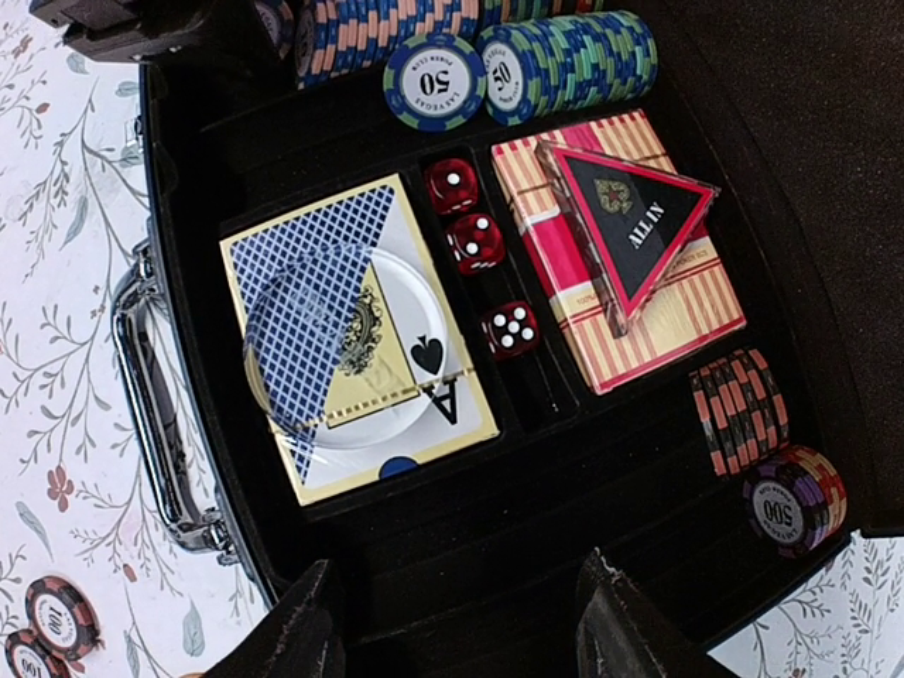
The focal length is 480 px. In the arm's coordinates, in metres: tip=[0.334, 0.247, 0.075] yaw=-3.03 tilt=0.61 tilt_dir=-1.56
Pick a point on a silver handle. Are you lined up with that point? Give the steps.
Silver handle: pixel (195, 530)
Spot straight below the gripper: (447, 523)
Error right in the picture ≈ -0.086 m
Error up in the picture ≈ -0.004 m
Picture right, in the arm's axes = (cos(yaw), sin(yaw)) = (cos(-3.03), sin(-3.03)) = (-0.994, -0.111)
Picture up, in the arm's axes = (-sin(yaw), cos(yaw)) = (0.111, -0.994)
Move = error right × picture right + error up × picture up = -0.086 × (-0.994, -0.111) + (-0.004) × (0.111, -0.994) = (0.085, 0.014) m
New position = tip + move = (0.334, 0.247) + (0.085, 0.014) = (0.419, 0.261) m
Length of the move = √(0.085² + 0.014²) = 0.086 m
Lined up (within 0.02 m)? 0.086 ≥ 0.02, so no
